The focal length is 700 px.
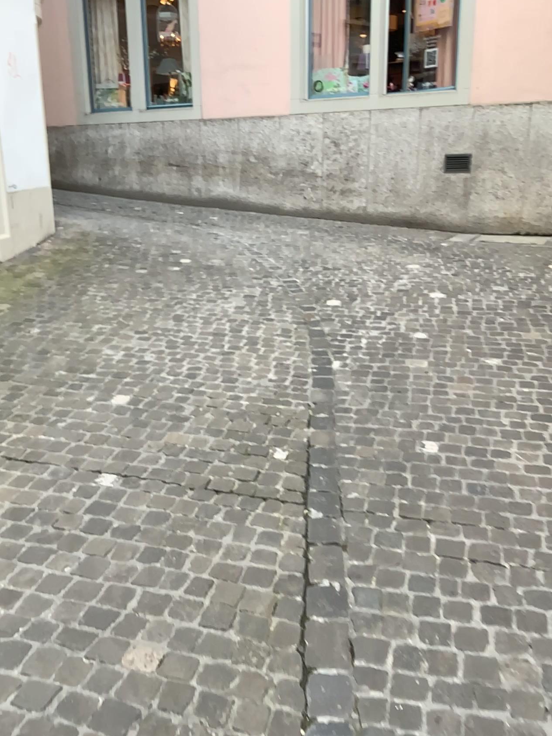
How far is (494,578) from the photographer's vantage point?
2221mm

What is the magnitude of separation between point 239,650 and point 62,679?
1.57 feet

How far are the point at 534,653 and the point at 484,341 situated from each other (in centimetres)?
259

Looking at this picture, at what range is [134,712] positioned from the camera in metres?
1.74

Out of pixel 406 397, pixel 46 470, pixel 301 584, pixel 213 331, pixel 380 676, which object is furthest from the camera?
pixel 213 331

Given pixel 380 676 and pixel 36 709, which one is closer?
pixel 36 709

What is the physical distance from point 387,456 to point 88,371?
178 centimetres

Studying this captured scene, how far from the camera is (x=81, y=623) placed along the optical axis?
202 centimetres

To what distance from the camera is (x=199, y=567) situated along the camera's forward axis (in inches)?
90.1

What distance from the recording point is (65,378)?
12.4 feet

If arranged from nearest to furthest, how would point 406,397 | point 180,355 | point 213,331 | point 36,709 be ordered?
point 36,709
point 406,397
point 180,355
point 213,331

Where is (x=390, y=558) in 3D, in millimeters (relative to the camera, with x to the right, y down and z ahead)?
(380, 634, 2335)

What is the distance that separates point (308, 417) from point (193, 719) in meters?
1.79

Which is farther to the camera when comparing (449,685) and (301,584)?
(301,584)

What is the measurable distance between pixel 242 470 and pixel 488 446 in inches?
42.4

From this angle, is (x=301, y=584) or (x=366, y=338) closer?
(x=301, y=584)

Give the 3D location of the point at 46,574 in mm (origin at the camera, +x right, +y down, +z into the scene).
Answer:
(-739, 664, 2232)

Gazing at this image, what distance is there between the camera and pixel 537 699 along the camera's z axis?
5.83 ft

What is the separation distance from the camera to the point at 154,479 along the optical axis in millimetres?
2810

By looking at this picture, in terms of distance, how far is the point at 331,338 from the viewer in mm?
4373

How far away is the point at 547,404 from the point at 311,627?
1951 mm

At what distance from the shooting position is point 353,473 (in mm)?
2873

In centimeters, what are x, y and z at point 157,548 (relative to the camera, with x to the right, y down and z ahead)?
(-41, 62, 238)
